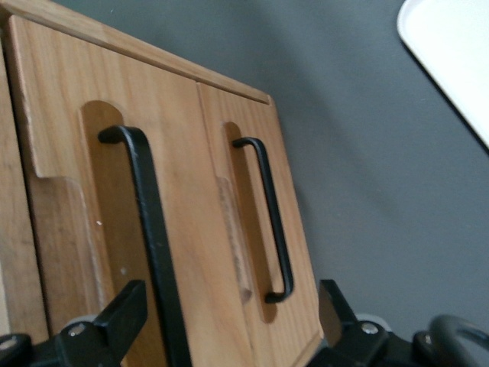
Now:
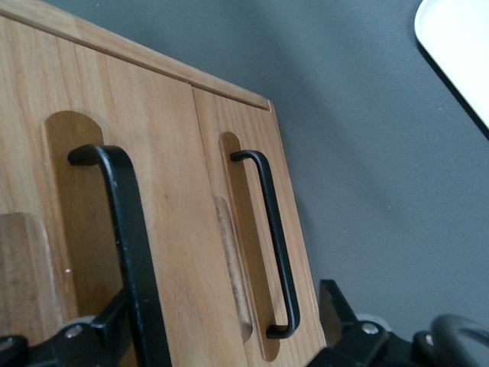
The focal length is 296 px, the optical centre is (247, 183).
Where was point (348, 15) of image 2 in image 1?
[340, 16]
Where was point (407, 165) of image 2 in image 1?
[395, 152]
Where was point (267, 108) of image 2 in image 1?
[267, 103]
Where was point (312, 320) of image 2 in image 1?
[308, 295]
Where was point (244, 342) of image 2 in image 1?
[244, 303]
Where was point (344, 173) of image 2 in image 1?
[339, 161]
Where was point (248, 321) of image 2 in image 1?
[248, 287]
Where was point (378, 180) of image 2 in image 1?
[369, 166]
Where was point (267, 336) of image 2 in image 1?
[266, 302]
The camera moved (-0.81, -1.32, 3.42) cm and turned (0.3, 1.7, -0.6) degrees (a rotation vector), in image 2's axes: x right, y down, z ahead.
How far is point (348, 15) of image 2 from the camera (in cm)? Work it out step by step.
In image 1: (340, 16)
Lens distortion: small
With the camera's turn undone = (340, 16) rotated by (-0.3, -1.7, 0.6) degrees = (332, 20)
Disparity in x = 332 − 348 = -16 px
Pixels from centre = 332 − 247 = 85 px
Depth = (focal length × move right − pixels from centre × move ahead) / disparity = (296 × (-0.81) − 85 × 3.42) / (-16) = (-239.76 − 290.7) / (-16) = -530.46 / (-16) = 33.2 cm
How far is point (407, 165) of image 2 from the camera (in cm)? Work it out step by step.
In image 1: (395, 152)
Lens distortion: small
With the camera's turn undone = (395, 152) rotated by (-0.3, -1.7, 0.6) degrees = (384, 155)
Disparity in x = 384 − 407 = -23 px
Pixels from centre = 384 − 247 = 137 px
Depth = (focal length × move right − pixels from centre × move ahead) / disparity = (296 × (-0.81) − 137 × 3.42) / (-23) = (-239.76 − 468.54) / (-23) = -708.3 / (-23) = 30.8 cm
